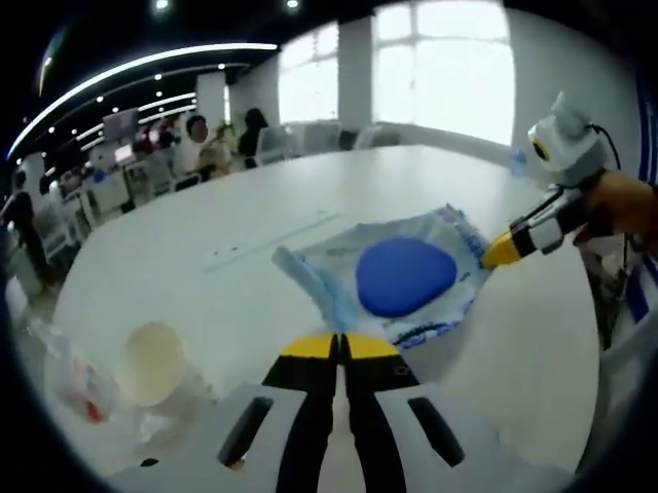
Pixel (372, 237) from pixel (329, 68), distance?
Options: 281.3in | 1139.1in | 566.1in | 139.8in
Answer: 139.8in
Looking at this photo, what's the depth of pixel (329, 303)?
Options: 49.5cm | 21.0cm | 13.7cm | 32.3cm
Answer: 13.7cm
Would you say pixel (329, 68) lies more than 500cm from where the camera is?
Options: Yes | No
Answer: No
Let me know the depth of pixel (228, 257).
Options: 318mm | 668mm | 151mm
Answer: 318mm
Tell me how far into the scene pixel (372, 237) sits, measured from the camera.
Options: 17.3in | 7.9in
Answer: 7.9in
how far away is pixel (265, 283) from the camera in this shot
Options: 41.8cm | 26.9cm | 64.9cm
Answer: 26.9cm
